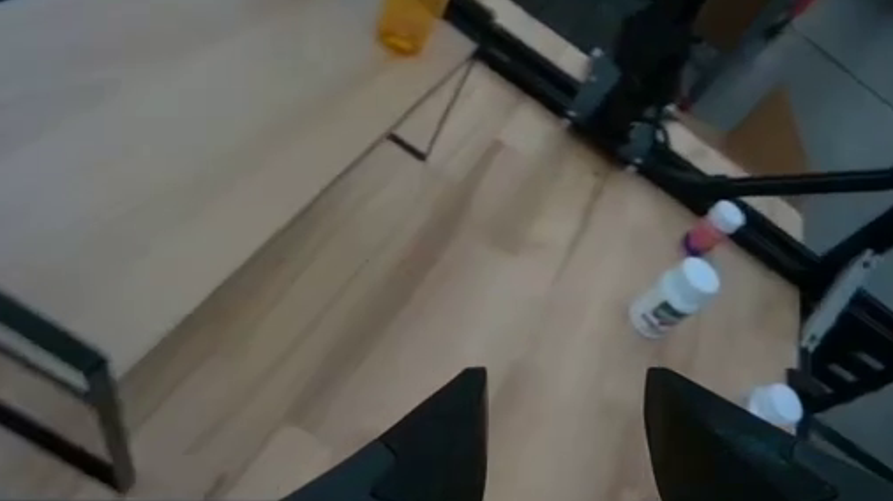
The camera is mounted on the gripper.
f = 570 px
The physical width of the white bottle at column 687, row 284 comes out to 0.046 meters.
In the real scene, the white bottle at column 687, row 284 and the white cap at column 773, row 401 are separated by 0.137 meters, point to point.
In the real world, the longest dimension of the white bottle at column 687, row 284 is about 0.105 meters.
